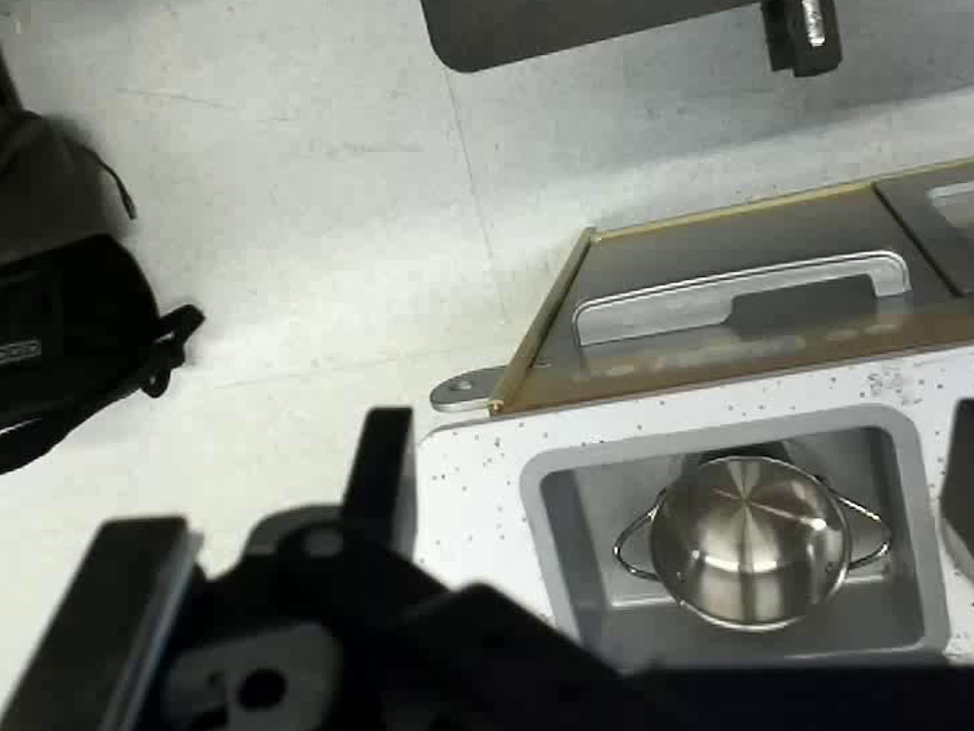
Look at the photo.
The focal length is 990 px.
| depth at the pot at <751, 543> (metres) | 0.713 |
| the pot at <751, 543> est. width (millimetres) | 132 |
